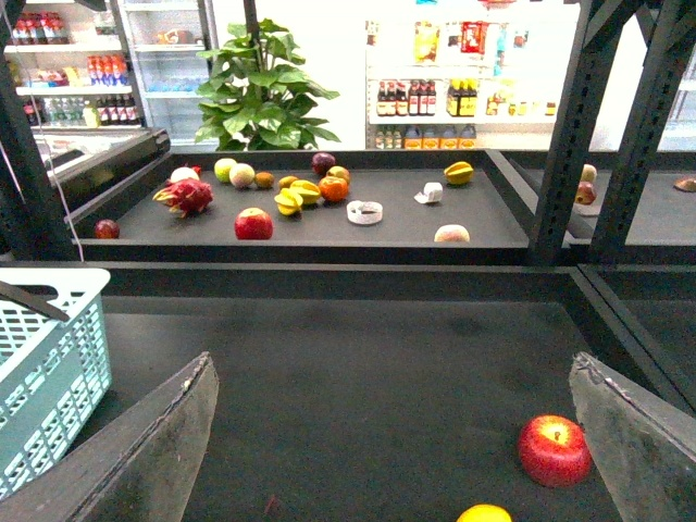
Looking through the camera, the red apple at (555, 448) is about 19 in away.
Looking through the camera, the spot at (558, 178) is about 30 in away.
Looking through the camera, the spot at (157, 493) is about 3 in away.
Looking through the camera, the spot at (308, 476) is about 21 in away.
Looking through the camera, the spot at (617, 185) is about 31 in away.
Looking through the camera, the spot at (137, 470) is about 3 in away.
